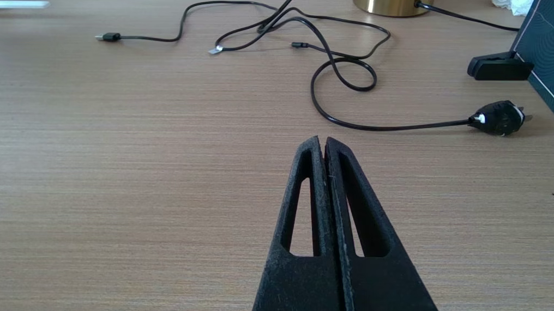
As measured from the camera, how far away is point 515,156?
295mm

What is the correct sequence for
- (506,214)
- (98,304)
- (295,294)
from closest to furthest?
(295,294)
(98,304)
(506,214)

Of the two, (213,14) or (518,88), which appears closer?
(518,88)

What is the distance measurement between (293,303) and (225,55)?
1.280ft

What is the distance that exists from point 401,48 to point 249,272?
0.337m

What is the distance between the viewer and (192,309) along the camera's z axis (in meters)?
0.210

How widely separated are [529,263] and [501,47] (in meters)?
0.311

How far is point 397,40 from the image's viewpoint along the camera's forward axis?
0.444m

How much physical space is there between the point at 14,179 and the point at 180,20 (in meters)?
0.301

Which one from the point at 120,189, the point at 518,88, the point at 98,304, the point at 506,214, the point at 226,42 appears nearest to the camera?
the point at 98,304

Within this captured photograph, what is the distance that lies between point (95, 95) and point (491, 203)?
1.255 feet

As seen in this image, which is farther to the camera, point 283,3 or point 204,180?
point 283,3

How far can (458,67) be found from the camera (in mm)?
397

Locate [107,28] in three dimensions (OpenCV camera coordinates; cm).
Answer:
(-22.7, -17.0, 48.3)

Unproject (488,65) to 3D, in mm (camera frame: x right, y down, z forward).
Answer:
(226, -97, 368)

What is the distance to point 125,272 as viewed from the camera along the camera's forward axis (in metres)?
0.229

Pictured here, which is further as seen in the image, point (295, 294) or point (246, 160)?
point (246, 160)

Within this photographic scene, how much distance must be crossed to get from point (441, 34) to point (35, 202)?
0.478 m

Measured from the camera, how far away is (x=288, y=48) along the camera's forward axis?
0.432m

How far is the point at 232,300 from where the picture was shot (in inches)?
8.39

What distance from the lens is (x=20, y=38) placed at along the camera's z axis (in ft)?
1.529

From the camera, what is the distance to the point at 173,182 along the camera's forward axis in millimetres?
284

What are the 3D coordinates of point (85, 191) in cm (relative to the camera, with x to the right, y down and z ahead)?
(-14.9, 2.8, 28.0)
